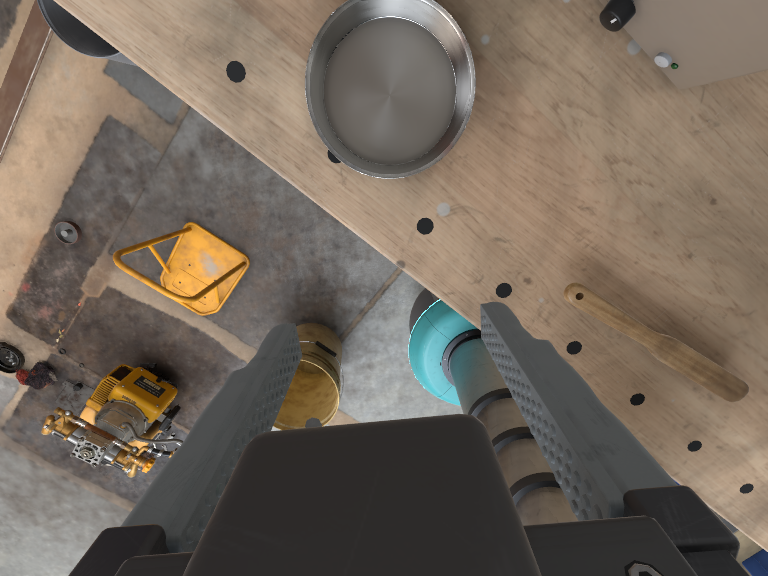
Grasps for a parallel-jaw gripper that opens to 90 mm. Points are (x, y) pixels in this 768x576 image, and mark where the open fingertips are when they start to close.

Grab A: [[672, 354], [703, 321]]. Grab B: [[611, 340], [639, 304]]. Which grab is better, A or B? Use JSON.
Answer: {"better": "B", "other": "finger_hits_object"}

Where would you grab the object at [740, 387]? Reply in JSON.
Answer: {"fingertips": [[630, 351], [660, 318]]}

